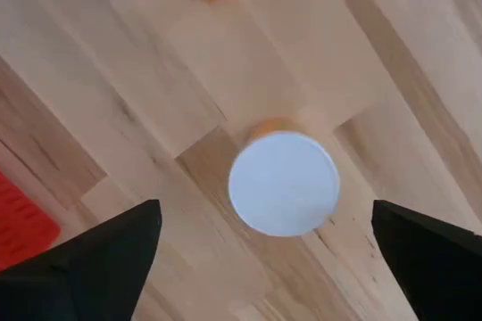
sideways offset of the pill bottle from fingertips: right by 0.6 centimeters
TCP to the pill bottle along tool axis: 0.9 centimeters
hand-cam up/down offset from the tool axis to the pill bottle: up by 0.7 centimeters
